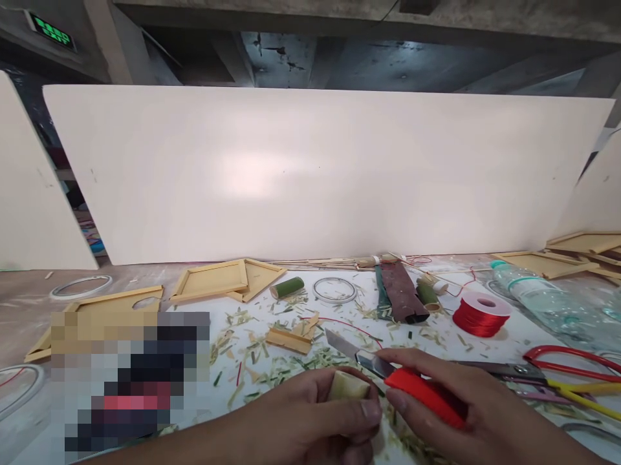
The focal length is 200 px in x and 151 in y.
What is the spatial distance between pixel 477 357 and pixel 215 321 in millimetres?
383

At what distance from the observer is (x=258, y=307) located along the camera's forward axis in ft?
1.205

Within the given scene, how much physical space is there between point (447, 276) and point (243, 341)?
452 millimetres

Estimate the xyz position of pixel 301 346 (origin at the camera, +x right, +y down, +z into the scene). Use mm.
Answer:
(-13, 208, 287)

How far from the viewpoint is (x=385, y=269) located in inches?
19.34

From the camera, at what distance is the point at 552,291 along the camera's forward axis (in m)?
0.345

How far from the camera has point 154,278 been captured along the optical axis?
0.471 metres

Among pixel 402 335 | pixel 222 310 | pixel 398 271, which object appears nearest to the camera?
pixel 402 335

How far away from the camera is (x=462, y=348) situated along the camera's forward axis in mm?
290

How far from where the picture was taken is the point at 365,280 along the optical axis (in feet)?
1.465

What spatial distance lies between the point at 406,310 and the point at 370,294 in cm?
8.1

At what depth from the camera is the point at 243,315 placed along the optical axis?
1.134ft

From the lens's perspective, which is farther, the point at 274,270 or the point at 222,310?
the point at 274,270

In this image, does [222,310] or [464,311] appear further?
[222,310]

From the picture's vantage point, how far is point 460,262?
56.1 cm

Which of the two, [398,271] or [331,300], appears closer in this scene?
[331,300]

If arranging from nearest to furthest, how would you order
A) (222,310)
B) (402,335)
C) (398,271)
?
(402,335), (222,310), (398,271)

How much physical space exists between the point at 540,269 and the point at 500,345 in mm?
355

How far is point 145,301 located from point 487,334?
57.8 centimetres

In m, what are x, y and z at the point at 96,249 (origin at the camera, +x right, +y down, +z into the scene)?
(-0.664, 0.069, 0.638)

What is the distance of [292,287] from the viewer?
1.320 ft

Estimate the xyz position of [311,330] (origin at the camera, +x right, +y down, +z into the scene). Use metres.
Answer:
(0.003, 0.196, 0.314)

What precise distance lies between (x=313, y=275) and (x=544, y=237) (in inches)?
28.33
